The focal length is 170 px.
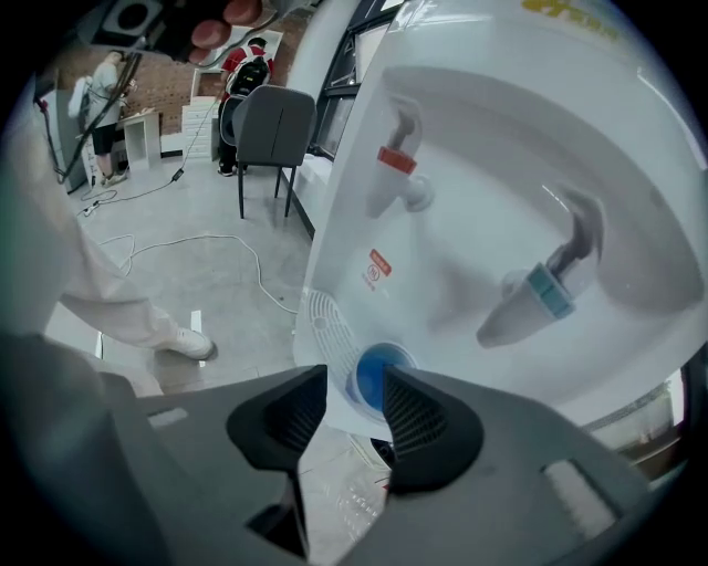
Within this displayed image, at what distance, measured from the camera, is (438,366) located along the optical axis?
13.7 centimetres

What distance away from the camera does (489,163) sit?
7.7 cm

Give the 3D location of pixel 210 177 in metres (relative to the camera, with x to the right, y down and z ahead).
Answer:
(-1.533, -1.130, 1.297)

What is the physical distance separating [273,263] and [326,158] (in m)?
1.151

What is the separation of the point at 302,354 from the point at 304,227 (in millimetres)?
948

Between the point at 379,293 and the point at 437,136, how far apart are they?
0.158m

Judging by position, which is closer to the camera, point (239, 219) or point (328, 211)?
point (328, 211)

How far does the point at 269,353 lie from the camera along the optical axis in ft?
1.898

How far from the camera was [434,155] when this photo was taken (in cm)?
10.5

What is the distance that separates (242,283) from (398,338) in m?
0.804

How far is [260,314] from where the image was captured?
663 mm

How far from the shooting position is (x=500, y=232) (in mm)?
86

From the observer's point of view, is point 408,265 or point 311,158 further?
point 311,158

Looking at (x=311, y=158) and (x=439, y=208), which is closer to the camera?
(x=439, y=208)

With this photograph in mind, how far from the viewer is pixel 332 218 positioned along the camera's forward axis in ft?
0.611

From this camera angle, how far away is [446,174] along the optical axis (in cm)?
10.3

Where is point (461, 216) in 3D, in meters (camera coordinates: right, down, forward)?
(0.078, -0.048, 0.104)

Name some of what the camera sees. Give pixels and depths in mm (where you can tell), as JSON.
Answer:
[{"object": "small blue cup", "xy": [370, 374]}, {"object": "red-handled tap", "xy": [394, 166], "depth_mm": 85}, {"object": "blue-handled tap", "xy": [545, 289]}, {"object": "white drip tray", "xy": [315, 322], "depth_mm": 248}, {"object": "water dispenser", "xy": [476, 133]}]
